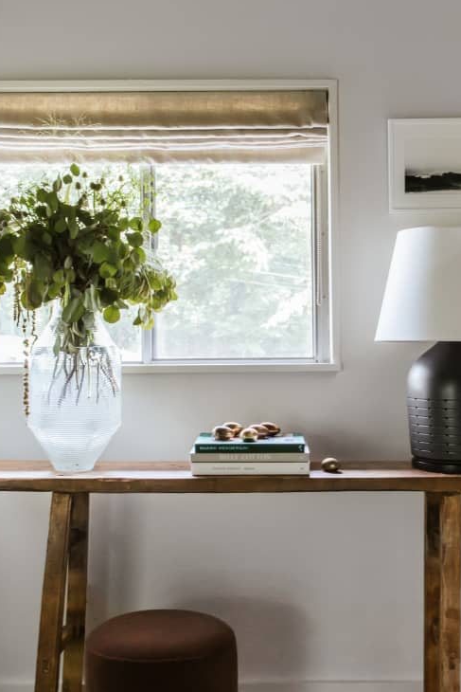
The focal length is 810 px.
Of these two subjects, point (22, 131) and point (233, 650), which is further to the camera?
point (22, 131)

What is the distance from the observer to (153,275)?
2321mm

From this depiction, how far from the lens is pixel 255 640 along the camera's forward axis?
262 centimetres

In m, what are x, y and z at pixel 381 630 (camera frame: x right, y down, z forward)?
(0.48, 0.90, 2.59)

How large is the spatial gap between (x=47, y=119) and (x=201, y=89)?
19.5 inches

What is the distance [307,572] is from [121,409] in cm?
79

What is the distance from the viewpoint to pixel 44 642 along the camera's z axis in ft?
7.37

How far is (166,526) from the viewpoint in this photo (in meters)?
2.64

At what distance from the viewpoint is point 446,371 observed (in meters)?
2.23

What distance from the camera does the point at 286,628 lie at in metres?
2.61

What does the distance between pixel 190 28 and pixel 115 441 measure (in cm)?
134

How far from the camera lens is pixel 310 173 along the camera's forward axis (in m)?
2.67

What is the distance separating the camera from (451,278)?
2.17m

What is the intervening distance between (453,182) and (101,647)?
1702 mm

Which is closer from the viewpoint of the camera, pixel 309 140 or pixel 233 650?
pixel 233 650

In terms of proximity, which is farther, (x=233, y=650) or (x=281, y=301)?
(x=281, y=301)

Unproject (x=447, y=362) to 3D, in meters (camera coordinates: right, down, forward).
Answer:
(0.60, 0.05, 2.24)

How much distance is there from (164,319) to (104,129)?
2.09ft

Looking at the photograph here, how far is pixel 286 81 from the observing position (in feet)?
8.39

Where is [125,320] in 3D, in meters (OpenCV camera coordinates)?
(-0.34, -0.08, 2.70)

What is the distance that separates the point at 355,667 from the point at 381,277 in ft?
4.08
